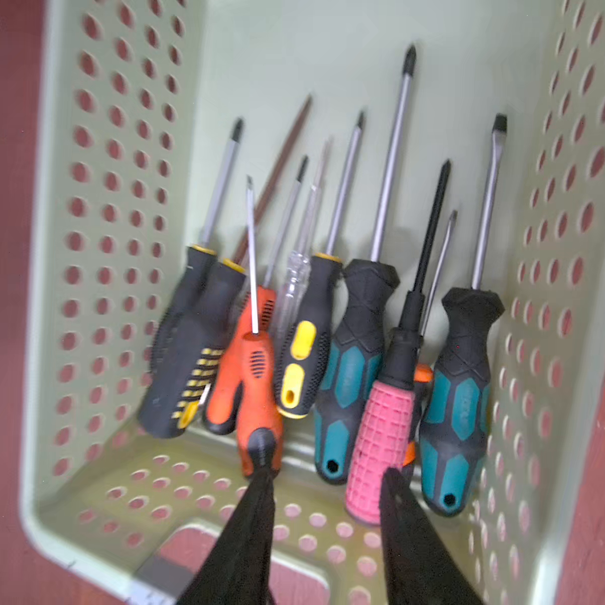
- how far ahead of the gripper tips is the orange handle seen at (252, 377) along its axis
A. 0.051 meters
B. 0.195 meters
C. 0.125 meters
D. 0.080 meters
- D.
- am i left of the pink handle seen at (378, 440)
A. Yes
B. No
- A.
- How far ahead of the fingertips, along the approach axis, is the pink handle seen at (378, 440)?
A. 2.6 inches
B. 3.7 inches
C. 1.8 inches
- C.
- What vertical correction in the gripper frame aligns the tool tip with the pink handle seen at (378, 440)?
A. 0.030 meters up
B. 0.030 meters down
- B.
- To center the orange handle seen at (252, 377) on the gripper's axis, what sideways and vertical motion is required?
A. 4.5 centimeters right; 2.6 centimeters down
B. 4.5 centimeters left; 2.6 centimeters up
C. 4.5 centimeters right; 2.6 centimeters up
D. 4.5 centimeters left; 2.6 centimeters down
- D.
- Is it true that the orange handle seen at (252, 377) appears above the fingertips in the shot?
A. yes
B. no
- A.
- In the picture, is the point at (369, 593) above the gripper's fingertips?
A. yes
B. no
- B.
